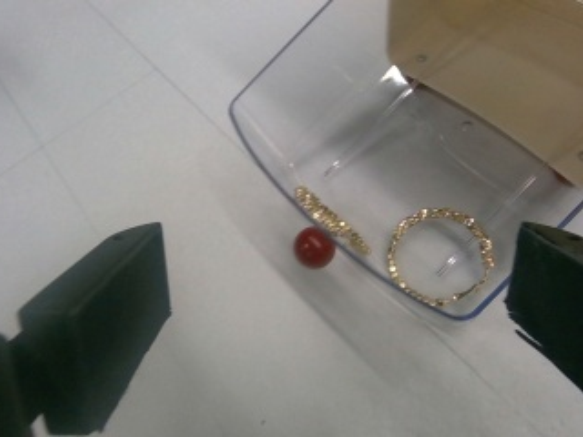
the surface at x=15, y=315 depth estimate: 207 mm.
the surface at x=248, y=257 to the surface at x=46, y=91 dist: 209 mm.
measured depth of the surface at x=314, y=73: 243 mm.
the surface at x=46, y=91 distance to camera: 286 mm.
